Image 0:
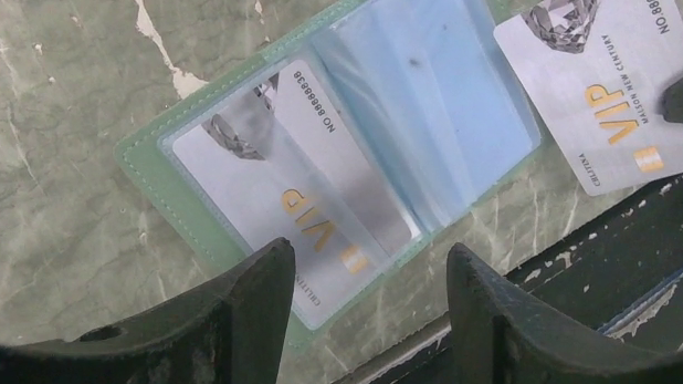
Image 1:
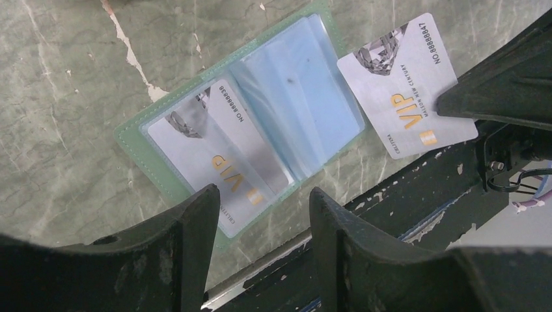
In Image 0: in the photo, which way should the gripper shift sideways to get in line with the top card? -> right
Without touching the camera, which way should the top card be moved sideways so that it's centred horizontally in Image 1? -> left
